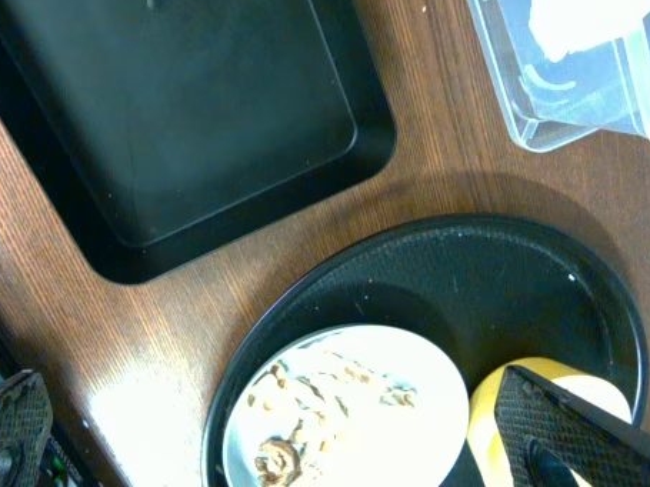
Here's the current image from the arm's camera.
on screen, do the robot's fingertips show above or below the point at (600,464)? In the image, the robot's fingertips are above the point at (600,464).
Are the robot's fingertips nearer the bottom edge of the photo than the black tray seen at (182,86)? Yes.
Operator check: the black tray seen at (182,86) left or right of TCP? Looks like left.
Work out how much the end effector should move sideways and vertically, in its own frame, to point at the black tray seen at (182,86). Move 5.6 cm left and 2.8 cm up.
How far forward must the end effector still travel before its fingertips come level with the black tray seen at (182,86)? 21.4 cm forward.
